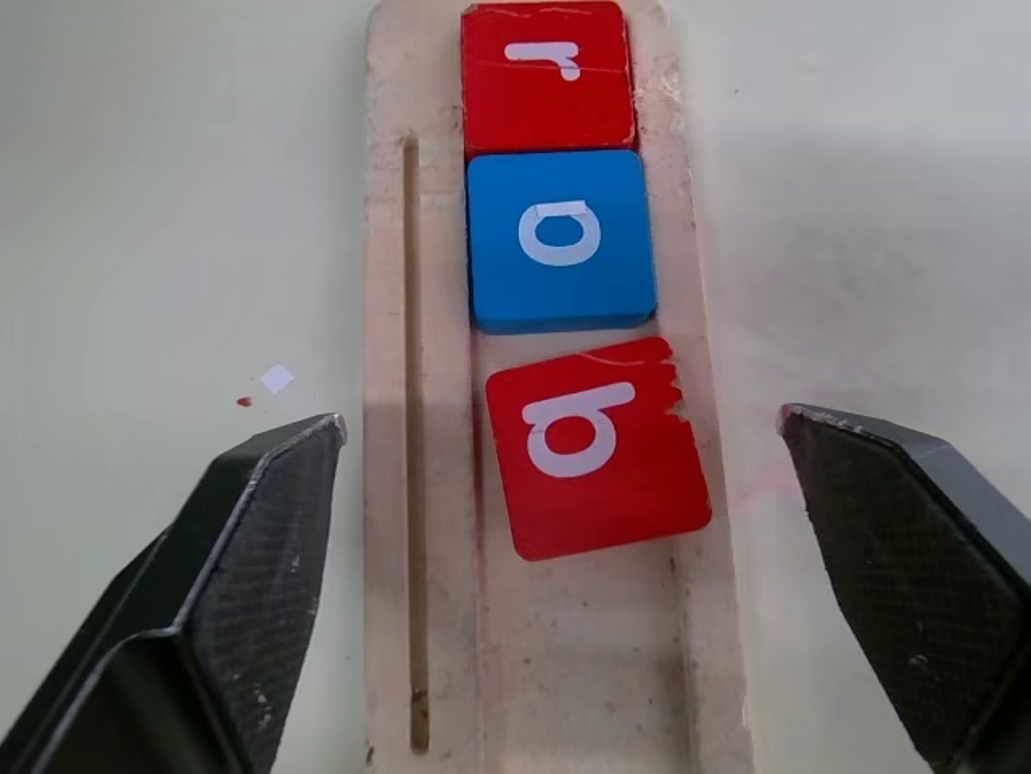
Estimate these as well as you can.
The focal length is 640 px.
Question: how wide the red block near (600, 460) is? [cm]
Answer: That'd be about 3.0 cm.

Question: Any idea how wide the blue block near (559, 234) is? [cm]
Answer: Somewhere near 3.0 cm.

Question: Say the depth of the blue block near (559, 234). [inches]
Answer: I'd say 4.2 in.

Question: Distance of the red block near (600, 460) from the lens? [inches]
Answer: It's roughly 3.8 in from the lens.

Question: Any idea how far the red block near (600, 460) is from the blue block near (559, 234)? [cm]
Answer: About 3.8 cm, straight-line.

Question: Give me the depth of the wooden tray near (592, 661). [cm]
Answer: That's 9.6 cm.

